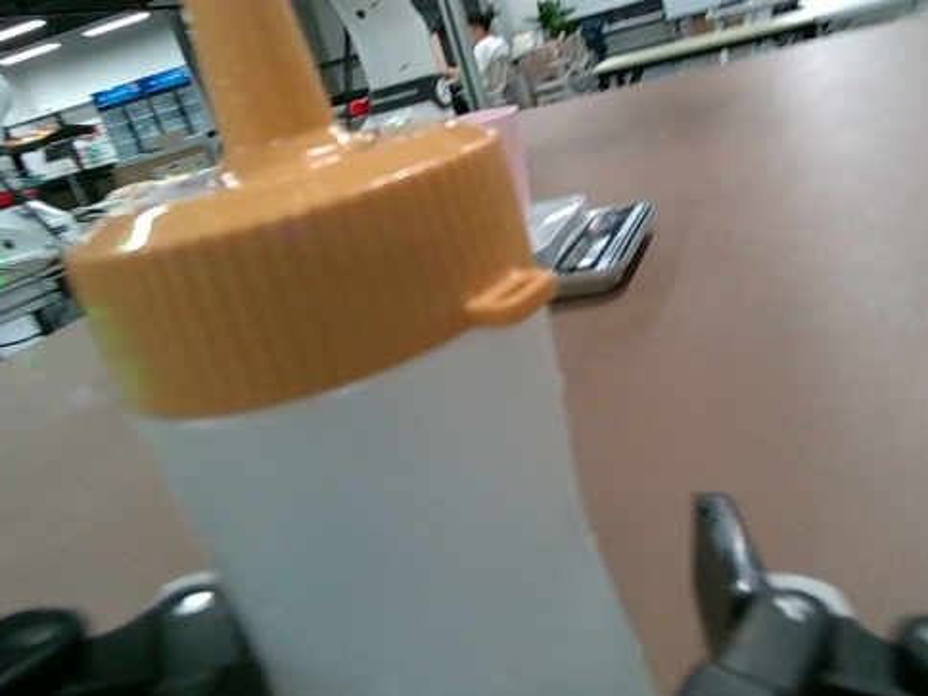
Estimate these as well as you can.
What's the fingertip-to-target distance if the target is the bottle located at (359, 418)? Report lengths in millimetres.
About 98 mm.
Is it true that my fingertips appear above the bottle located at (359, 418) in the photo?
No.
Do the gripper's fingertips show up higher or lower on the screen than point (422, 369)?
Lower.
